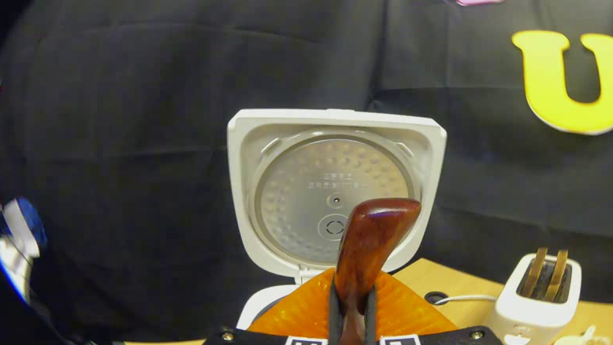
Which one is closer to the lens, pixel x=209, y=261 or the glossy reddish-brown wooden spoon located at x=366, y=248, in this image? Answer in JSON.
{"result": "glossy reddish-brown wooden spoon located at x=366, y=248"}
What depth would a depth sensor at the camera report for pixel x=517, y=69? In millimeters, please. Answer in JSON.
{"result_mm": 474}
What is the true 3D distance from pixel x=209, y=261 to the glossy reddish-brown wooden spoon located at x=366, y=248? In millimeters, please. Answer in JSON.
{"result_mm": 764}
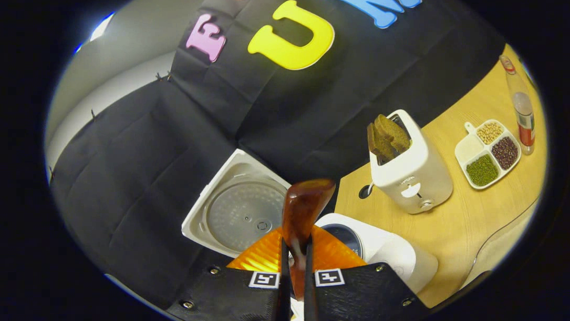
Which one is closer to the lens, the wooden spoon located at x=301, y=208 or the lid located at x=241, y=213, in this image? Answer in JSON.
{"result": "wooden spoon"}
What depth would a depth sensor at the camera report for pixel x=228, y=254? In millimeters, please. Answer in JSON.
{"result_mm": 295}
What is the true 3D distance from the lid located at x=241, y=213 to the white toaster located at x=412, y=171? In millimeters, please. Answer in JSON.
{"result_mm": 341}
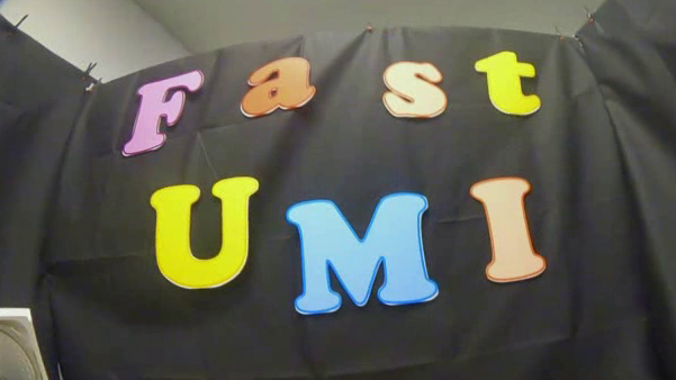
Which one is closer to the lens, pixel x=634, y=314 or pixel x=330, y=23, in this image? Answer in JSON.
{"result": "pixel x=634, y=314"}
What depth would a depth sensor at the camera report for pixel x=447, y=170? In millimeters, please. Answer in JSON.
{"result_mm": 993}
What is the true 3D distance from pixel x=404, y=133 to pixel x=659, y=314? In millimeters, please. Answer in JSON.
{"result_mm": 914}
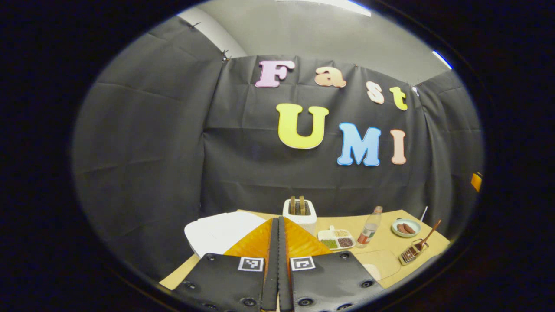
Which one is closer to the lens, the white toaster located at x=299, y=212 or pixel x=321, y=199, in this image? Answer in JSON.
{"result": "white toaster located at x=299, y=212"}
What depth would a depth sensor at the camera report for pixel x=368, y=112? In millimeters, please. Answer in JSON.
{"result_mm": 849}
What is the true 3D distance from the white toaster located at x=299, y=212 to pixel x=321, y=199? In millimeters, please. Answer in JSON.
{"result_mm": 462}
